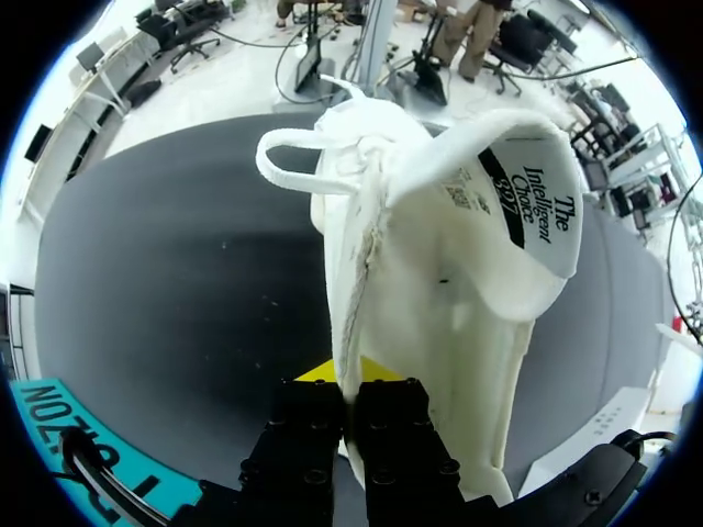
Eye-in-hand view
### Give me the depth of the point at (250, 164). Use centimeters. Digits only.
18.3

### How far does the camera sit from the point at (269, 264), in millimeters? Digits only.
168

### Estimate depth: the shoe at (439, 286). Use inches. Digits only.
5.6

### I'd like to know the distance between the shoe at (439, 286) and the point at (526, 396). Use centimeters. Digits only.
17.6

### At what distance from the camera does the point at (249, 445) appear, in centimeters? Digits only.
13.8

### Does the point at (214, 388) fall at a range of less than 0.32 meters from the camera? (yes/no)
yes

